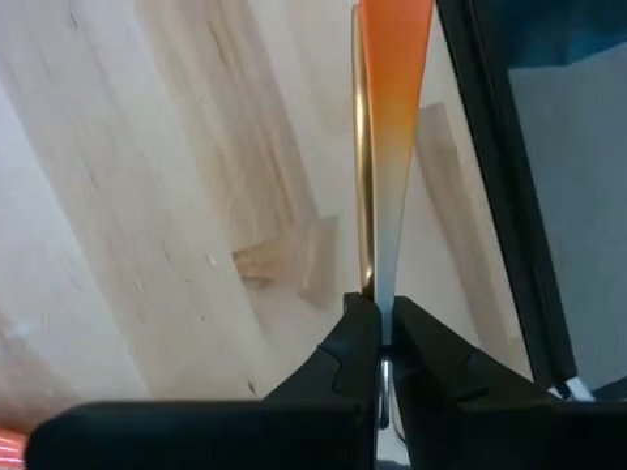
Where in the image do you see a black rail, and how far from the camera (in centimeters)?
(498, 196), 15.9 centimeters

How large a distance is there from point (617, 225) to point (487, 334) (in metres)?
0.59

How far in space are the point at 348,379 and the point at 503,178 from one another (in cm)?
12.5

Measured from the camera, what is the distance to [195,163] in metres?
0.14

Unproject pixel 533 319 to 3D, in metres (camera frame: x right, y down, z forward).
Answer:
(0.092, 0.035, 0.169)

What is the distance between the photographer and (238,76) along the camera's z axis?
14.1 centimetres

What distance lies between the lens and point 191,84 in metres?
0.14

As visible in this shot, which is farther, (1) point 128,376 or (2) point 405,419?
(1) point 128,376

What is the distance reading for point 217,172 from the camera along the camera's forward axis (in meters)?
0.14

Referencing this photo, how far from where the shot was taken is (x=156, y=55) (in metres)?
0.14

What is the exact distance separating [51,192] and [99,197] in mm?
14

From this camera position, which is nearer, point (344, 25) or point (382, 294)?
point (382, 294)

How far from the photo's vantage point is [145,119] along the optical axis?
0.14 m

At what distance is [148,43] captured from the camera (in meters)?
0.14

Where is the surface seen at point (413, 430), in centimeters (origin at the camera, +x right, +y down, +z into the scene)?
(1.9, 3.7, 7.8)

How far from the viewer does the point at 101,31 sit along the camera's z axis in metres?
0.14

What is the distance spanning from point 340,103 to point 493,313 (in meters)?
0.10

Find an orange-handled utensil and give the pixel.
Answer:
(391, 90)
